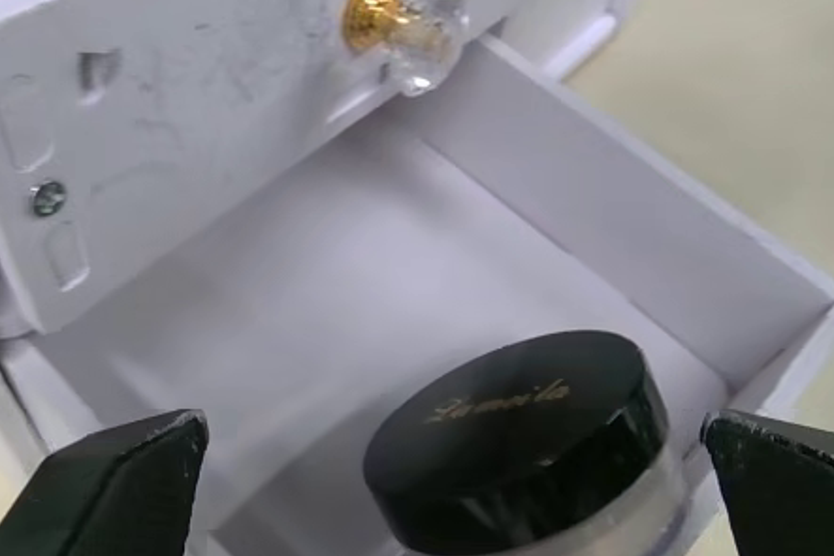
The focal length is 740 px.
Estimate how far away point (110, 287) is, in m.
0.122
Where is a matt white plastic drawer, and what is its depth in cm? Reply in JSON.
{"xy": [482, 217], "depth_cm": 21.3}
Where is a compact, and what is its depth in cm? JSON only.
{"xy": [524, 477], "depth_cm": 11.3}
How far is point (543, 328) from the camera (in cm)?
20.0
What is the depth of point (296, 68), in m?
0.129
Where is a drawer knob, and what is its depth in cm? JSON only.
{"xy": [418, 31], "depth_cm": 13.5}
